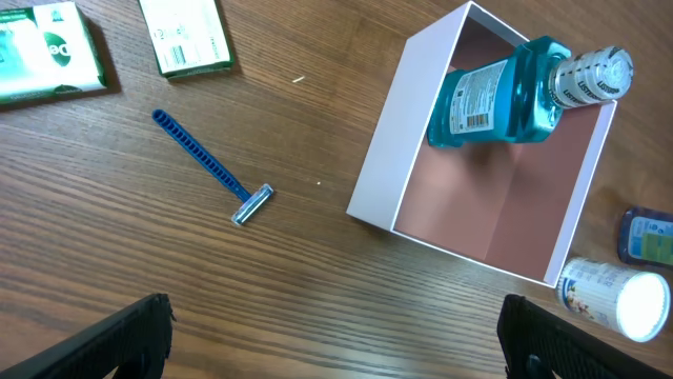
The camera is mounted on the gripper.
Is the blue razor at (x=210, y=168) on the gripper's right or left side?
Answer: left
Estimate how far from the lens the blue razor at (x=210, y=168) is. In millimeters, please. Just the number.
Answer: 292
